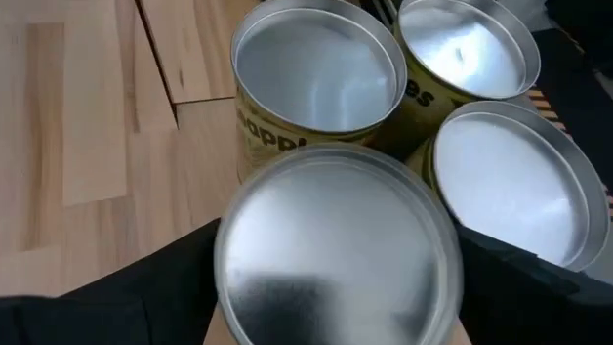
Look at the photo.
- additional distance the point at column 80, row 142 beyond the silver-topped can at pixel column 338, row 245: 16 cm
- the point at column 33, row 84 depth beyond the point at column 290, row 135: 14 cm
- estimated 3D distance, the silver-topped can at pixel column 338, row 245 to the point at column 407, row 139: 10 cm
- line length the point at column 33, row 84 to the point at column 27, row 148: 6 cm
